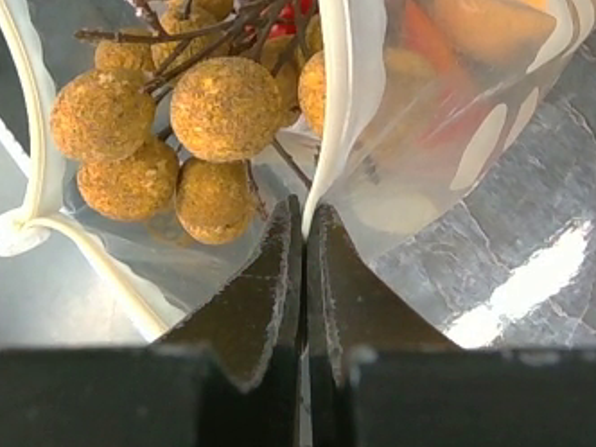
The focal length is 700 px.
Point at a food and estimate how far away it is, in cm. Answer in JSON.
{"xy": [101, 117], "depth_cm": 16.8}
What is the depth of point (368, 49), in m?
0.122
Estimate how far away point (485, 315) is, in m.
0.357
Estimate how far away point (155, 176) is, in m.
0.180
